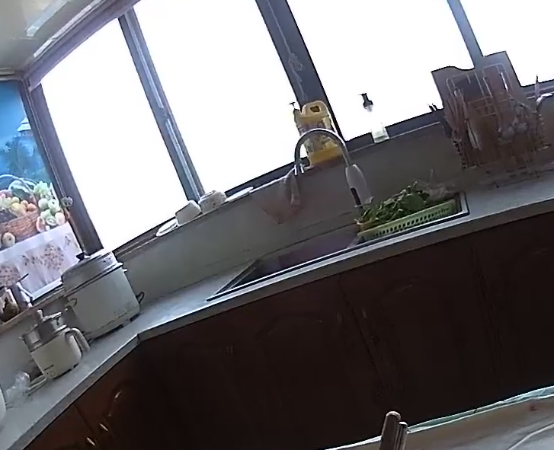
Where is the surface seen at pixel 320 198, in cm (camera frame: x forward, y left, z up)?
(173.0, -15.6, 9.9)

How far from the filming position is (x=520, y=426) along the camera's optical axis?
1.193ft

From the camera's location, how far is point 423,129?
1.569 meters

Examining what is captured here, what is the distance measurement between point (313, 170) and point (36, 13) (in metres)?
1.592

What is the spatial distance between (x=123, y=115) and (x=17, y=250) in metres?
0.801

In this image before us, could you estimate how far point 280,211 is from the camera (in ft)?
5.900

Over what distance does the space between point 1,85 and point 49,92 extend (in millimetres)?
297

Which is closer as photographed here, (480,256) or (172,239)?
(480,256)

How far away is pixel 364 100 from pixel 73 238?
1556mm

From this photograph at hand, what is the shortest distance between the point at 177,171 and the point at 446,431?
192.5 centimetres

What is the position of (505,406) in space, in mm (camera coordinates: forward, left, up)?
(386, -218, -168)

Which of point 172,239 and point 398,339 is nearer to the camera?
point 398,339

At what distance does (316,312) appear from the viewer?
124.9 centimetres

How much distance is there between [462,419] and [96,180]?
7.502 feet

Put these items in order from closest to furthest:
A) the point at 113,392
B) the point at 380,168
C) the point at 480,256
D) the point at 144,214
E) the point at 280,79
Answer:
1. the point at 480,256
2. the point at 113,392
3. the point at 380,168
4. the point at 280,79
5. the point at 144,214

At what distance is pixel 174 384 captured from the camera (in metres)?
1.467

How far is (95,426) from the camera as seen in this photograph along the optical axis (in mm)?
1178

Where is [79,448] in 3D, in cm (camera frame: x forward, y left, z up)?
(109.6, 56.4, -56.1)

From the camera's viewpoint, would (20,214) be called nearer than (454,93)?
No

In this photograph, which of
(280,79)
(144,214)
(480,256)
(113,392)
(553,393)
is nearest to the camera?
(553,393)

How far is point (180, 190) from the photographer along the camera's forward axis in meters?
2.189

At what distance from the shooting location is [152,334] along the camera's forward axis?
4.753ft

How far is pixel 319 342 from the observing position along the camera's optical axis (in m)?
1.267
